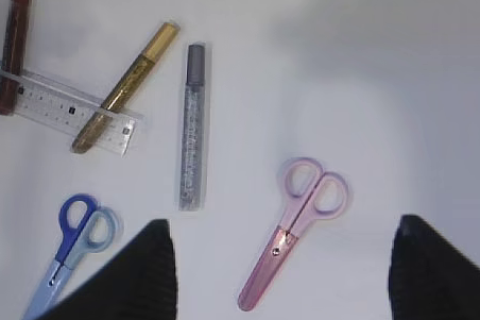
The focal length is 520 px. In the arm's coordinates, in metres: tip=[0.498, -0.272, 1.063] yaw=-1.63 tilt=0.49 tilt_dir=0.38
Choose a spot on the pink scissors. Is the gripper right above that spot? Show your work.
Pink scissors: at (294, 230)
Going straight down, the gripper lands at: (352, 160)
Offset right in the picture ≈ -0.042 m
Offset up in the picture ≈ -0.052 m
Picture right, in the arm's axes = (cos(yaw), sin(yaw)) = (cos(-1.63), sin(-1.63)) = (-0.059, -0.998)
Picture up, in the arm's axes = (-sin(yaw), cos(yaw)) = (0.998, -0.059)
Move = offset right * picture right + offset up * picture up = -0.042 * (-0.059, -0.998) + (-0.052) * (0.998, -0.059) = (-0.049, 0.045) m
Goal = tip + move = (0.498, -0.272) + (-0.049, 0.045) = (0.449, -0.227) m
Distance to move = sqrt((-0.049)^2 + 0.045^2) = 0.067 m
Lined up (within 0.02 m)? 0.067 >= 0.02, so no
